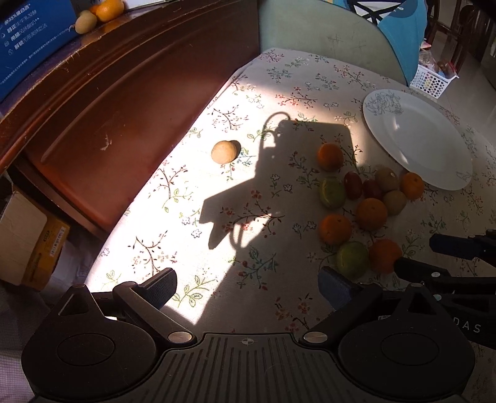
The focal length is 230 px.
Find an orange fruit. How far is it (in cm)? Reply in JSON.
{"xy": [384, 252], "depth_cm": 17.8}
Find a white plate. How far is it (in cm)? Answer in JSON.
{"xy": [414, 132], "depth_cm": 27.2}
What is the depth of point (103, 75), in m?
0.14
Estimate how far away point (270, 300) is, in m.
0.19
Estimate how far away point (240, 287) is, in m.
0.20
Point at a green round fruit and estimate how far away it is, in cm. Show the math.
Pixel: (331, 191)
Edge pixels: (332, 176), (332, 209)
Size in pixels = 209 - 176 = 33 px
True size ~ 3.3 cm
Depth = focal length * true size / size in pixels = 230 * 3.3 / 33 = 23.0 cm
